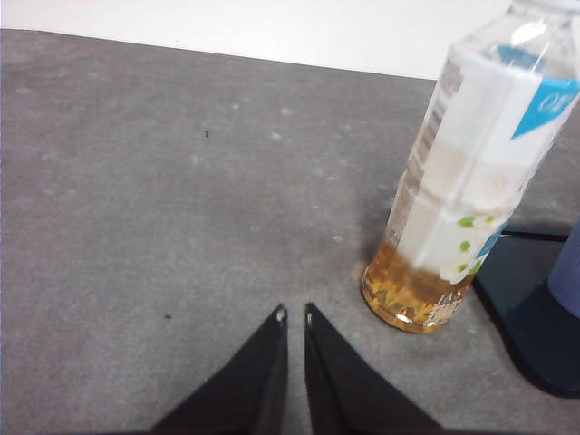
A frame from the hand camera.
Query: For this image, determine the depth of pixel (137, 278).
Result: 274 millimetres
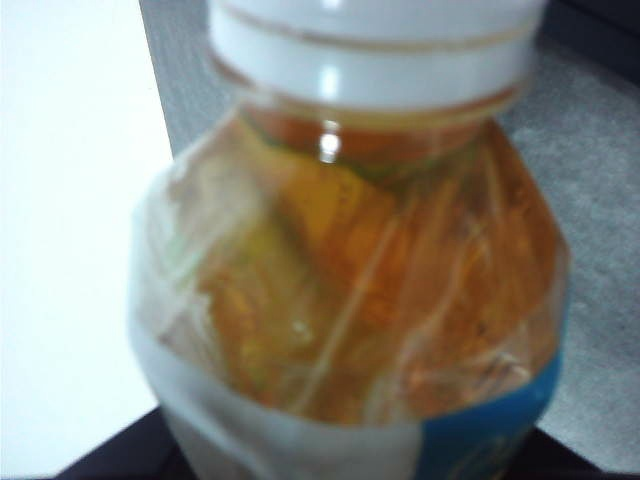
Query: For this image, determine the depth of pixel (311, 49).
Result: 227 millimetres
